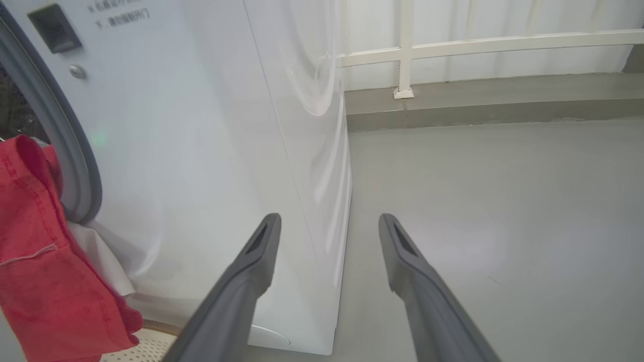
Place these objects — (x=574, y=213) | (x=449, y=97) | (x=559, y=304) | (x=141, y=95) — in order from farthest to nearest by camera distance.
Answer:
(x=449, y=97) → (x=574, y=213) → (x=559, y=304) → (x=141, y=95)

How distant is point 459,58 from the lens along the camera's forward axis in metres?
0.95

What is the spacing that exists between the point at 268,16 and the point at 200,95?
0.09 meters

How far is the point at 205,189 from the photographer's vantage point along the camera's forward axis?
162mm

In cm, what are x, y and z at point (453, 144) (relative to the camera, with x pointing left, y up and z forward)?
(-41.8, 11.6, 77.9)

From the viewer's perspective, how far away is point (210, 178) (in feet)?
0.51

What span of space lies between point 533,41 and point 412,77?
1.344 ft

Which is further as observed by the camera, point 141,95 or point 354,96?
point 354,96

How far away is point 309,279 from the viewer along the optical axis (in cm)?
27.1

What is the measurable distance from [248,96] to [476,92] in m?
1.01

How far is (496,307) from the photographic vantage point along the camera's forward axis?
398 mm

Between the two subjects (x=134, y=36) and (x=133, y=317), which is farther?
(x=133, y=317)

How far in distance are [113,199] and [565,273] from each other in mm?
674

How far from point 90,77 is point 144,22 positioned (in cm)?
7.5

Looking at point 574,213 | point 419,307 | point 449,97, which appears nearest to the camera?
point 419,307

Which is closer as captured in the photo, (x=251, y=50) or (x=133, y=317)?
(x=251, y=50)

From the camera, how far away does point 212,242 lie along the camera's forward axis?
20.3 centimetres

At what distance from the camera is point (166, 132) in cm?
13.6

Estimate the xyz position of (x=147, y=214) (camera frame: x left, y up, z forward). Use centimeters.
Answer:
(16.3, -3.2, 22.4)

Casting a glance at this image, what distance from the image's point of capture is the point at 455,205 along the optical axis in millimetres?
588

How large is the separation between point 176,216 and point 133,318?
200mm

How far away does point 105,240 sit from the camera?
0.27 metres

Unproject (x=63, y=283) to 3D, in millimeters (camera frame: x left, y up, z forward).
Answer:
(264, -105, 234)
